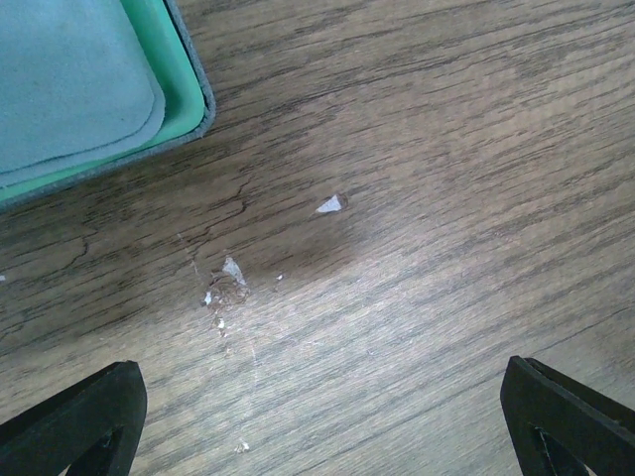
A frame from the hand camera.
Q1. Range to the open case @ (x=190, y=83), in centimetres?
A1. roughly 9.2 cm

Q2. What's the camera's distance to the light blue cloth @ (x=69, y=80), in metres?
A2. roughly 0.092 m

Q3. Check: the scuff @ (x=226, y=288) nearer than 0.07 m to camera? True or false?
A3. false

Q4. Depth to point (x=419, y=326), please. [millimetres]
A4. roughly 145 mm

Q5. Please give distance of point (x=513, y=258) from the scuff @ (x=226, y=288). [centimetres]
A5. roughly 10.9 cm

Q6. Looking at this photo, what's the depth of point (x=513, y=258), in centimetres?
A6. roughly 15.1 cm

